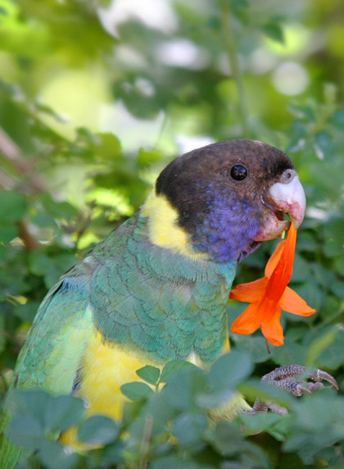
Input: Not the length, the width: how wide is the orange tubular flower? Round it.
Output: 0.03 m
